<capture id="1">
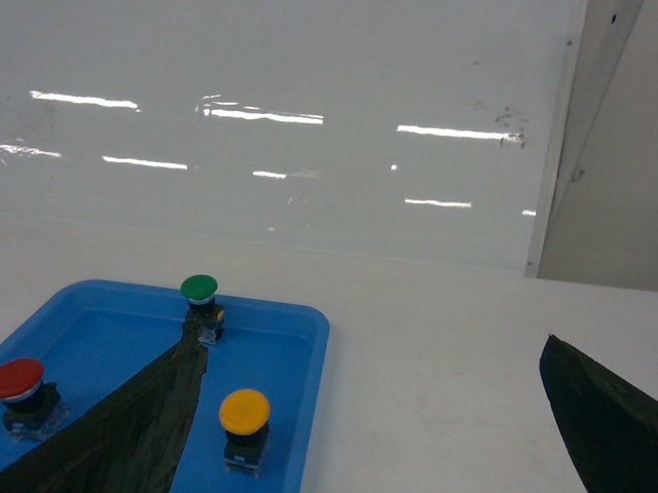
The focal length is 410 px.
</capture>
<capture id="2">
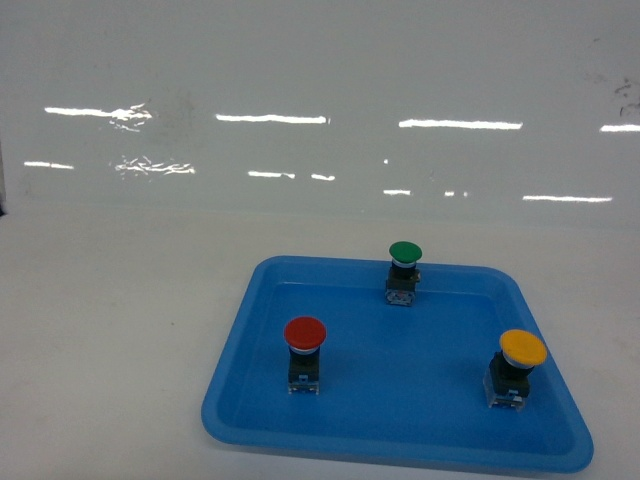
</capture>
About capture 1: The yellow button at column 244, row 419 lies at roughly 31 cm from the camera.
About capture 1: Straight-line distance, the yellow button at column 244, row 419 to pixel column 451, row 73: 53 cm.
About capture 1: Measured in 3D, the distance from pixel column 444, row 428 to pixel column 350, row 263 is 28 cm.
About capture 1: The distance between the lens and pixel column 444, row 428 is 40 cm.
